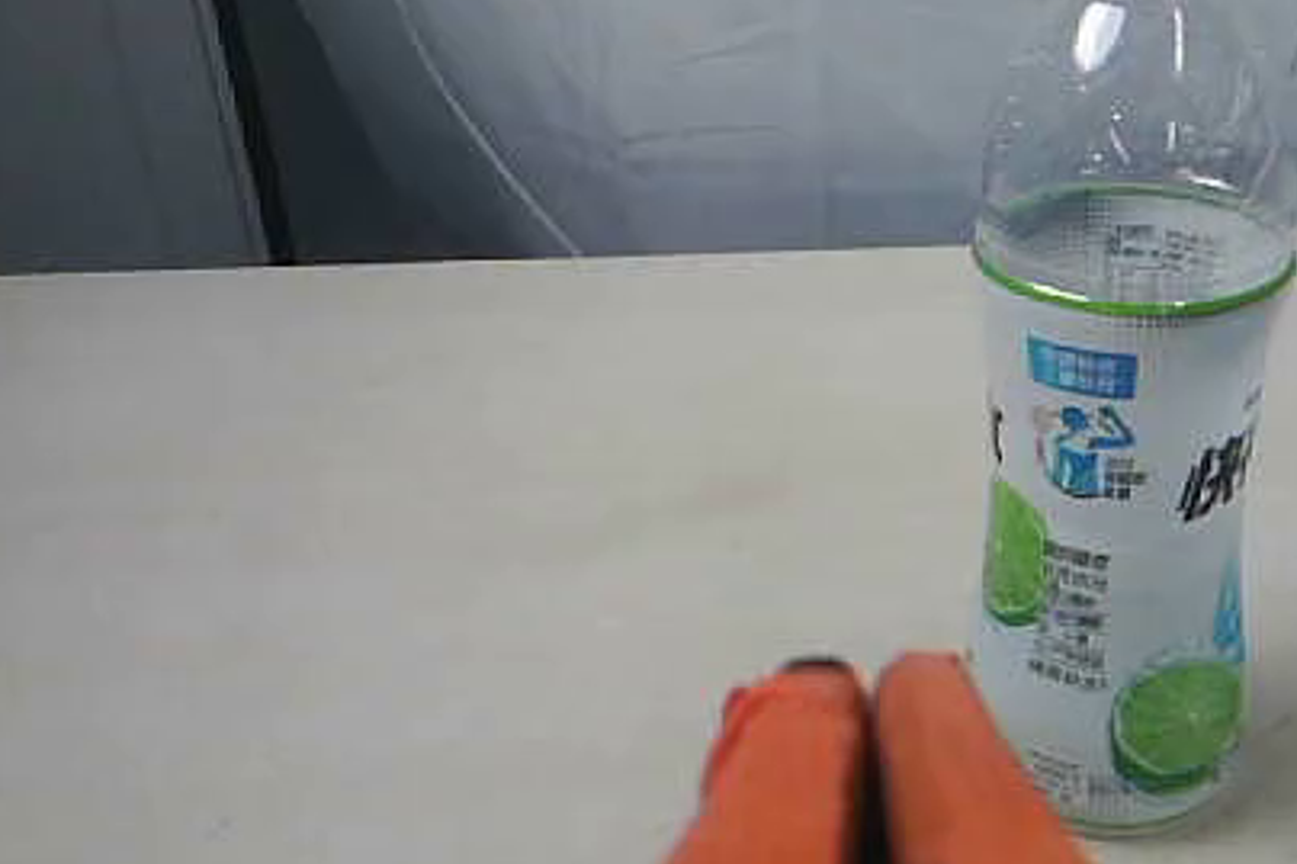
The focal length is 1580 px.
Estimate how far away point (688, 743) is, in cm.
42.5
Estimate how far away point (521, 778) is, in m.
0.415
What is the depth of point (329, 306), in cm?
67.7
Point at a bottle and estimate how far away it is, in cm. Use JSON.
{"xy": [1128, 351], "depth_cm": 32.7}
